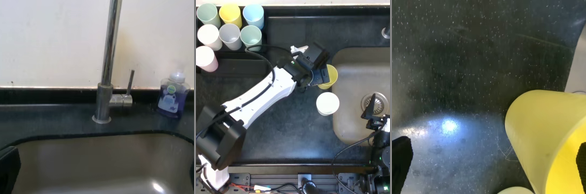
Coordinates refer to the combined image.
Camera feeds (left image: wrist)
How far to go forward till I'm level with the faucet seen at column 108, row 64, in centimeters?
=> 30.3 cm or so.
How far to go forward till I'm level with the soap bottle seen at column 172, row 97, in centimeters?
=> 36.7 cm or so.
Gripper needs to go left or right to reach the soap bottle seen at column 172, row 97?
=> Right for the soap bottle seen at column 172, row 97.
